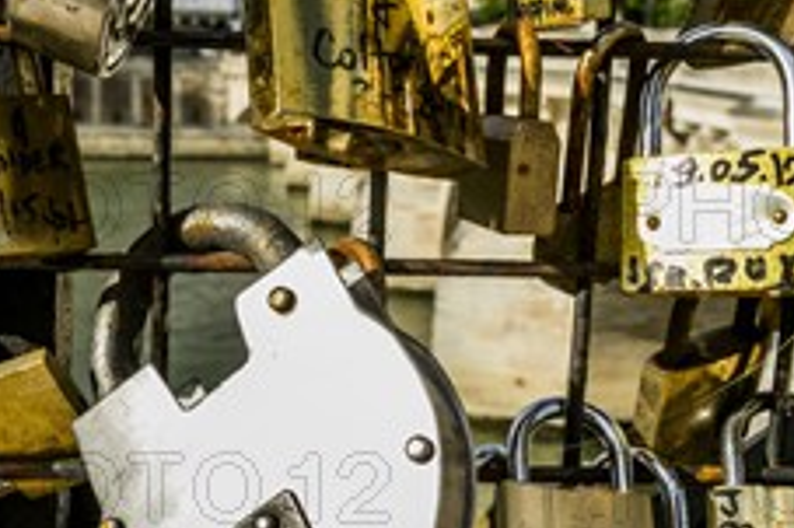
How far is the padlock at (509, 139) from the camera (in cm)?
34.9
